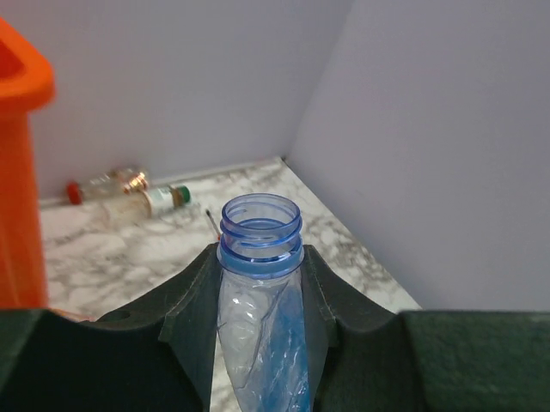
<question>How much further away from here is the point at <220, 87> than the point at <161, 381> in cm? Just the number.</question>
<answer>61.3</answer>
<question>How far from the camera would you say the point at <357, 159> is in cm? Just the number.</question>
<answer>82.9</answer>
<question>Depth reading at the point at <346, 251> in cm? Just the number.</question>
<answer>79.1</answer>
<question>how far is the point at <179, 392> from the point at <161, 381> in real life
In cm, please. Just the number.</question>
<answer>1.5</answer>
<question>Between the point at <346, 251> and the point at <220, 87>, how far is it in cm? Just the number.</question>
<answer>45.9</answer>
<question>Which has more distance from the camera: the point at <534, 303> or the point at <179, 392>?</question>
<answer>point at <534, 303></answer>
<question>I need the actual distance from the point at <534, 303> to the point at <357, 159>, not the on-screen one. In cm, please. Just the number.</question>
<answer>46.0</answer>
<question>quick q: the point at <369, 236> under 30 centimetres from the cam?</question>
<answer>no</answer>
